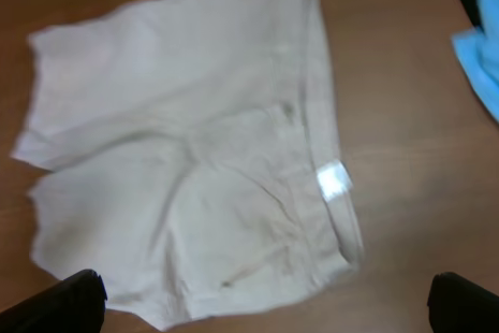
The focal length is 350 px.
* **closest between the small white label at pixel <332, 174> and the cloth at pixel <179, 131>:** The small white label.
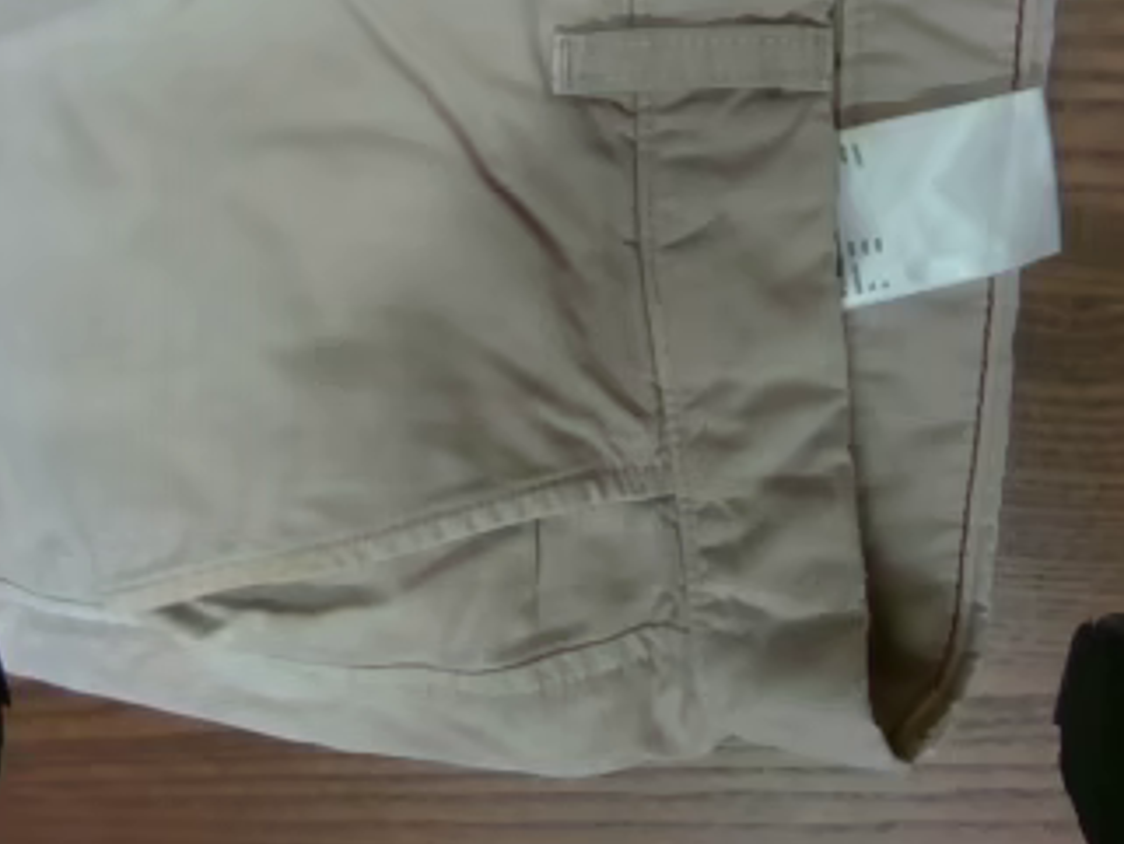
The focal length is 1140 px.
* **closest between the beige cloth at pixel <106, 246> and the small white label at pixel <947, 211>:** The small white label.
